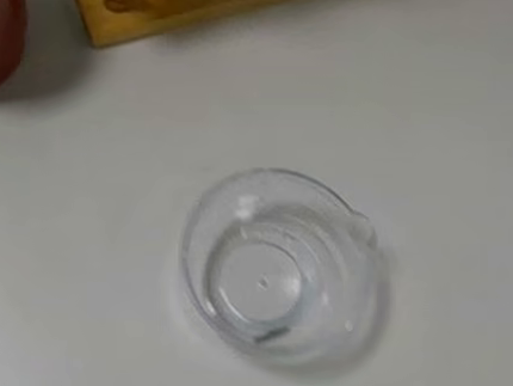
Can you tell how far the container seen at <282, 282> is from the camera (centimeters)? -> I'd estimate 39 cm.
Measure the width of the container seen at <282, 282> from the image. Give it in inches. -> It's about 4 in across.
